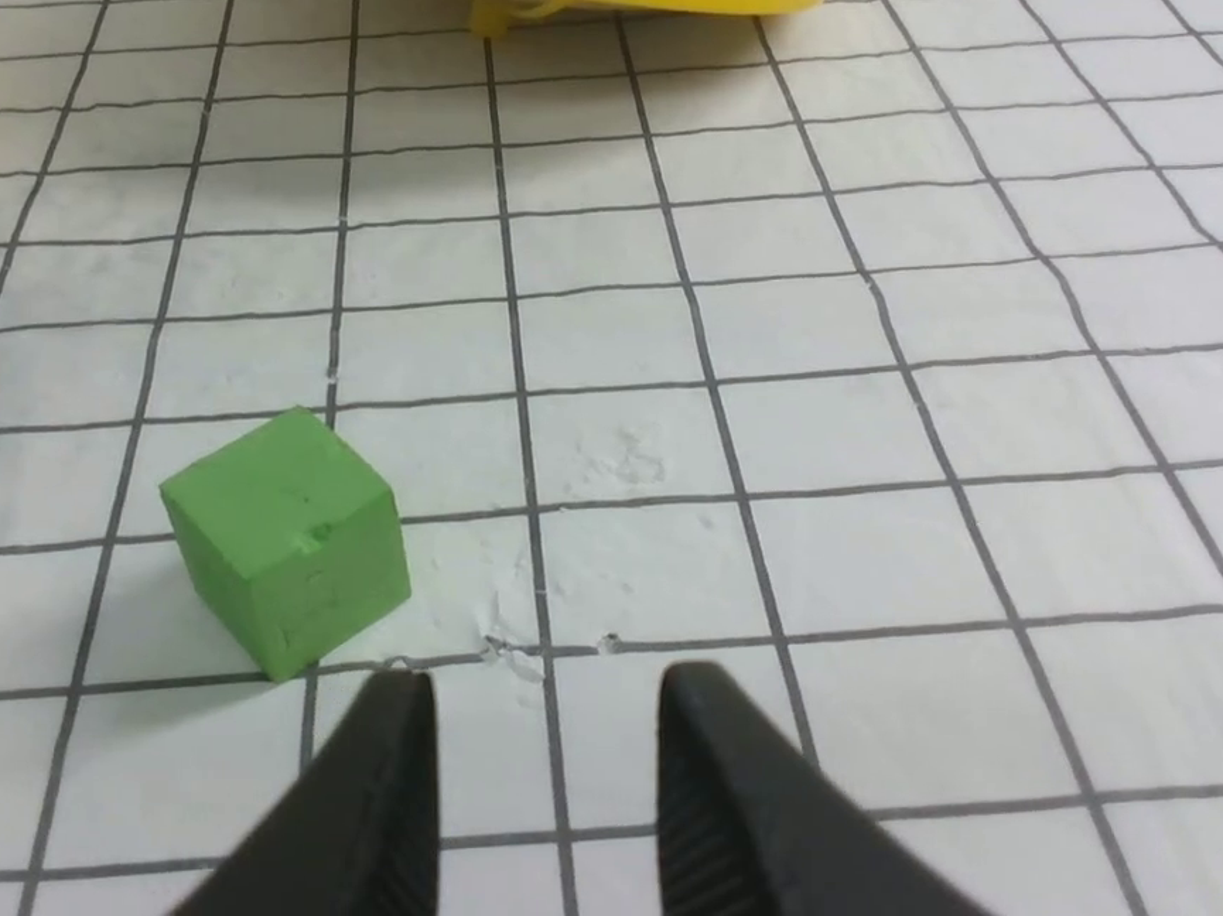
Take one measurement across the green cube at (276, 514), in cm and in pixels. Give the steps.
Physical span ≈ 4.6 cm
Edge pixels: (229, 443), (356, 633)
Apparent span = √((356 - 229)² + (633 - 443)²) = 229 px
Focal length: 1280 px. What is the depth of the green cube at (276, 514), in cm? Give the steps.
Distance from the camera = focal length · physical span / apparent span = 1280 · 4.6 / 229 = 25.7 cm
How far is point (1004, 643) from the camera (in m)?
0.257
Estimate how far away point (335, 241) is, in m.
0.371
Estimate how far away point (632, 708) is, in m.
0.250
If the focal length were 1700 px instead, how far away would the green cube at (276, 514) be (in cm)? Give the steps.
Distance from the camera = focal length · physical span / apparent span = 1700 · 4.6 / 229 = 34.1 cm
